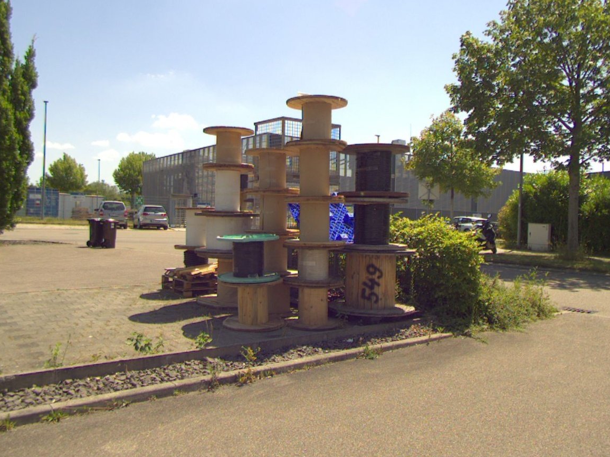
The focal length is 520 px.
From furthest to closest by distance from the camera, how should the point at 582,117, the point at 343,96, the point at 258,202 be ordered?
the point at 582,117 → the point at 258,202 → the point at 343,96

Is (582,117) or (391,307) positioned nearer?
(391,307)

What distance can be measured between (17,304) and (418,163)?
23982mm

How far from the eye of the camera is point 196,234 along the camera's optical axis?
892 centimetres

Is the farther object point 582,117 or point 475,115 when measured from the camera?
point 582,117

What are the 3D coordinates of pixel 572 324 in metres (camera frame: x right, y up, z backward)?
(3.69, -1.28, -7.42)

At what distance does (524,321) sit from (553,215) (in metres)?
15.9

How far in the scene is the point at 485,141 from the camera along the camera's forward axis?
17.4 m

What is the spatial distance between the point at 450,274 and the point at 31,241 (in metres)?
14.6

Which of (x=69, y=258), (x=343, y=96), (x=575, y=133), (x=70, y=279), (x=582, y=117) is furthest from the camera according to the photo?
(x=582, y=117)

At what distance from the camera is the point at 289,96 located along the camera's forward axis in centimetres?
663

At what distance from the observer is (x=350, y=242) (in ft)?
22.9

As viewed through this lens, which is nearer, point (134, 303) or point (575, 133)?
point (134, 303)

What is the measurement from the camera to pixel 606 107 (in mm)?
15992

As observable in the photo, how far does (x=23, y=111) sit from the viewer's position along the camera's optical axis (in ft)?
57.1

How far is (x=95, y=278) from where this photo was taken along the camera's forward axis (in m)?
9.77

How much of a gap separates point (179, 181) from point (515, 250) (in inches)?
2127

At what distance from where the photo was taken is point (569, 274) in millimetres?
13375

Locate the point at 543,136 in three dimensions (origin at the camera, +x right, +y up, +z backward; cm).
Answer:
(750, 281, -1676)

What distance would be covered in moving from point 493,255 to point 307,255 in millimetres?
11763

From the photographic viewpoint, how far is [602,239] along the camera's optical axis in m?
21.2

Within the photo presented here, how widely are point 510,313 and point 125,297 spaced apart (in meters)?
5.74

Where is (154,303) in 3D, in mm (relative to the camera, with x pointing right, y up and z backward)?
(-2205, -1059, -7525)
